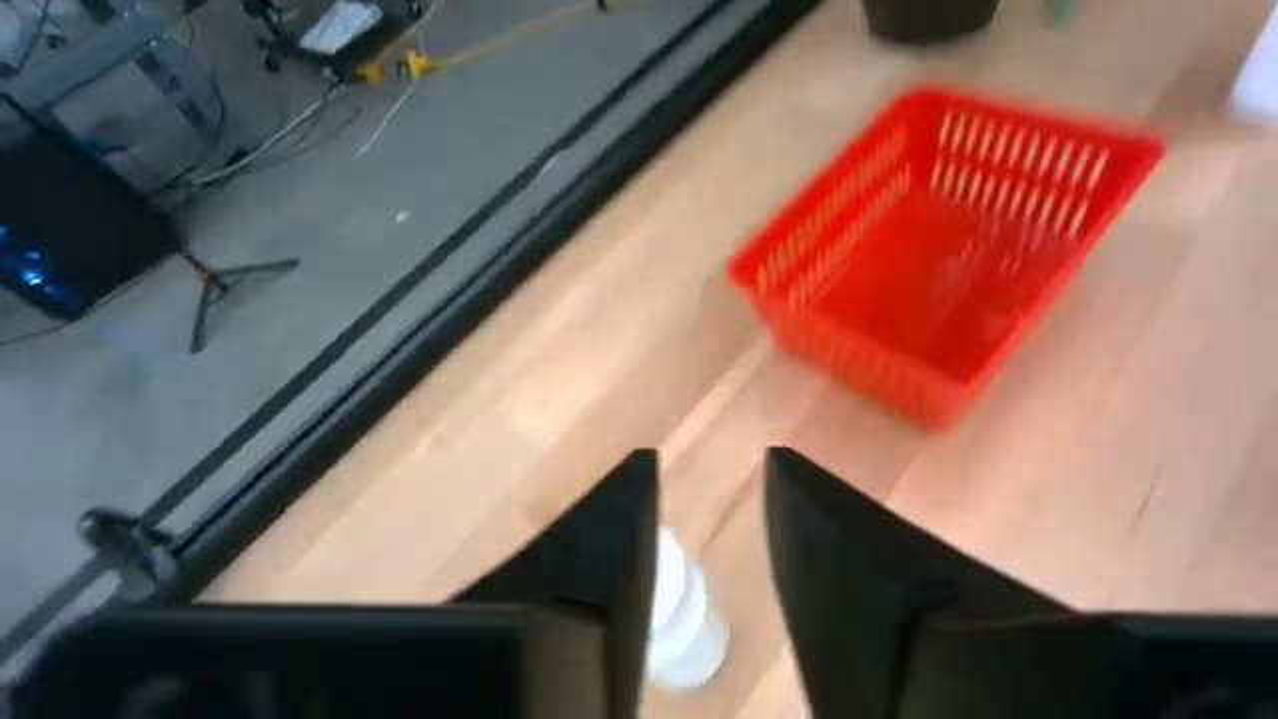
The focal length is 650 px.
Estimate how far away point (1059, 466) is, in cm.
24.7
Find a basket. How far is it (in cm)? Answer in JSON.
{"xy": [903, 272], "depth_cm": 31.9}
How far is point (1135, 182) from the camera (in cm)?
24.9
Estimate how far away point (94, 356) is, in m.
1.814
